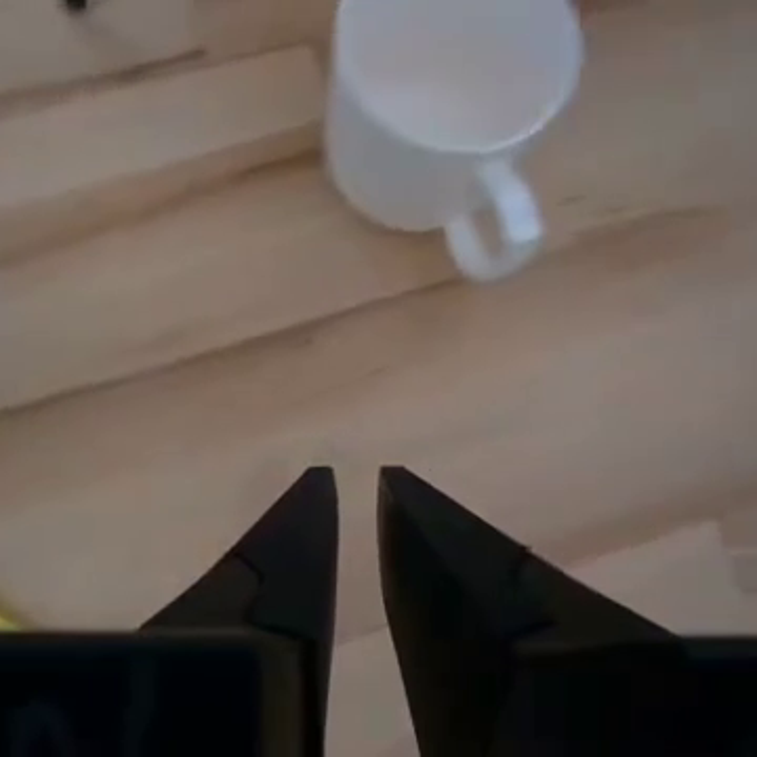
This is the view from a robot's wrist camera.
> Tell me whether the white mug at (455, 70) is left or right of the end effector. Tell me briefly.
Easy: right.
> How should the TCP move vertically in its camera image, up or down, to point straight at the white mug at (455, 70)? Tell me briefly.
Up, toward the white mug at (455, 70).
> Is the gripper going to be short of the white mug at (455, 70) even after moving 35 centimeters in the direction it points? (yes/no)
No
